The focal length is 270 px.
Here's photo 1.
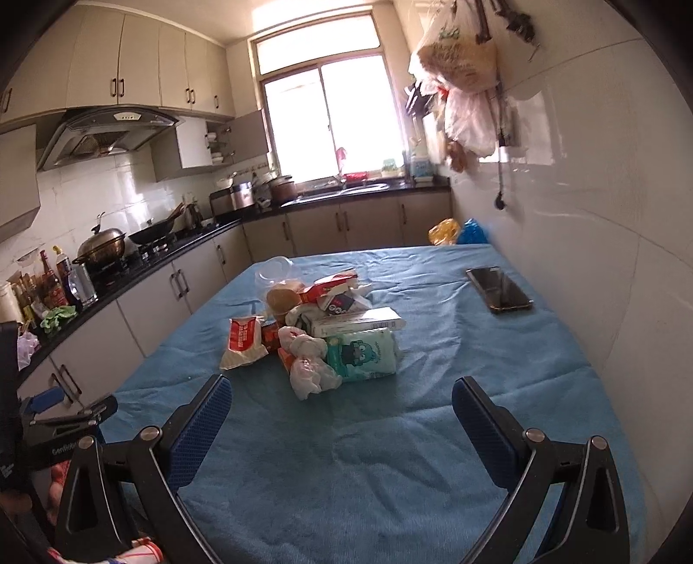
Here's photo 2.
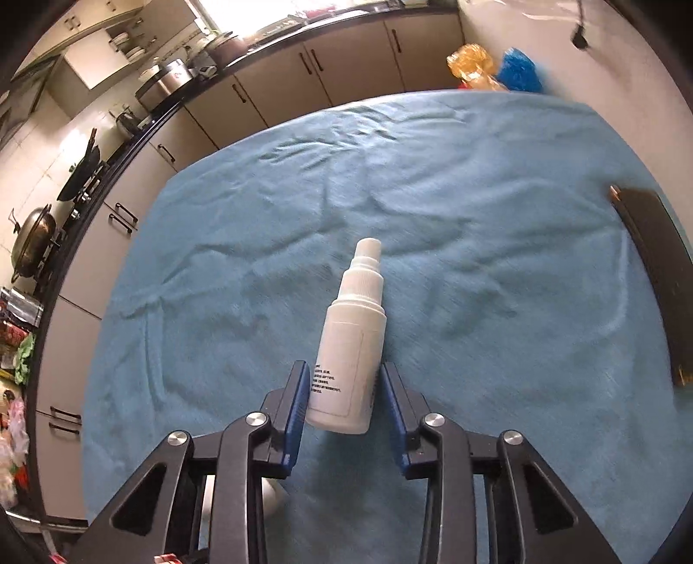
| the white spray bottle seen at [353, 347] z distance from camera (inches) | 4.5 |
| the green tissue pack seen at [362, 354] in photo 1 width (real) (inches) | 2.2 |
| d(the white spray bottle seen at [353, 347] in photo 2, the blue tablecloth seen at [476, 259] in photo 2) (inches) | 3.6 |
